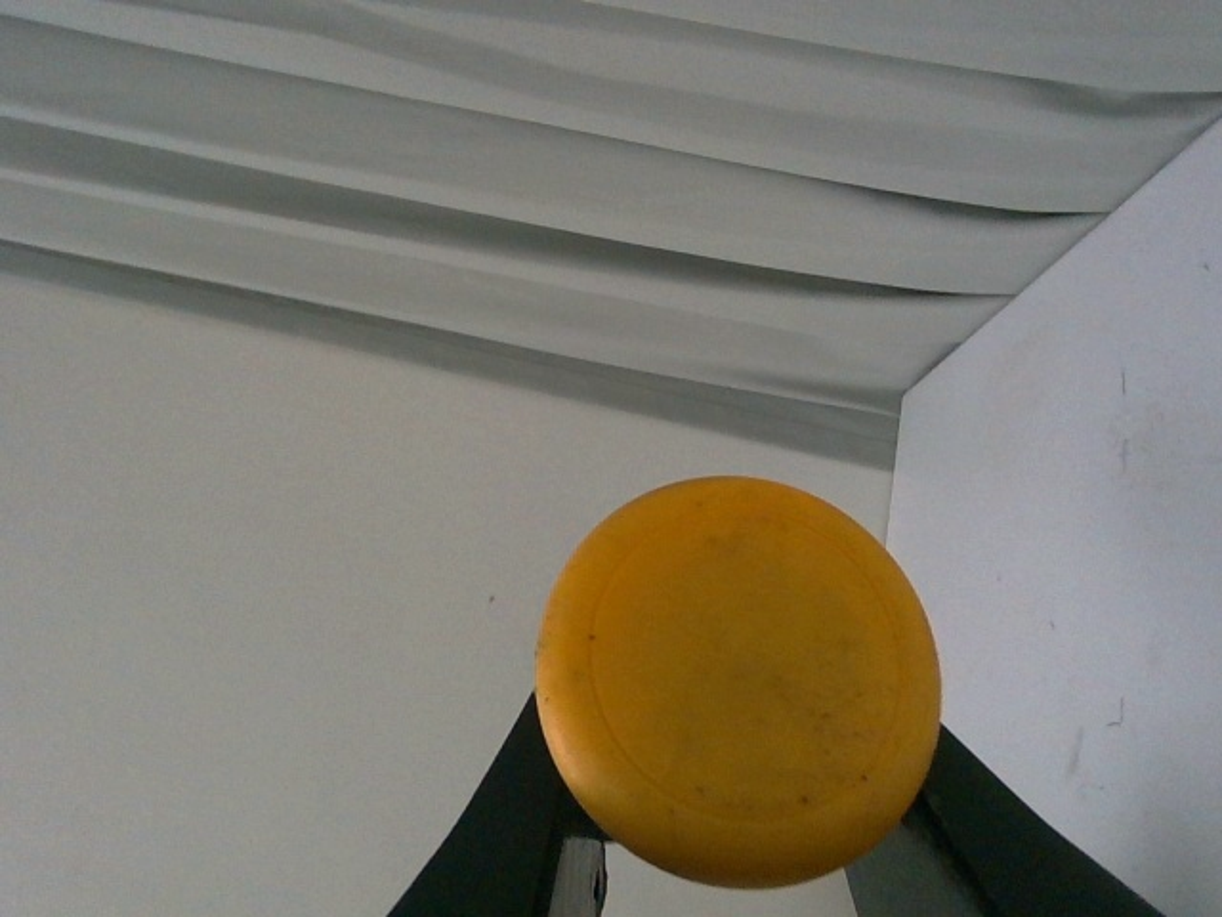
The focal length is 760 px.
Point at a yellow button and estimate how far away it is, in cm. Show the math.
Pixel: (739, 686)
Endpoints: (537, 682), (938, 682)
Span in the image = 938 - 537 = 401 px
Physical span ~ 3.6 cm
Depth = focal length * physical span / span in the image = 760 * 3.6 / 401 = 6.8 cm
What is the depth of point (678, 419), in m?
0.855
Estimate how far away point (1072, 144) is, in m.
0.464
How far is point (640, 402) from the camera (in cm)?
85.7
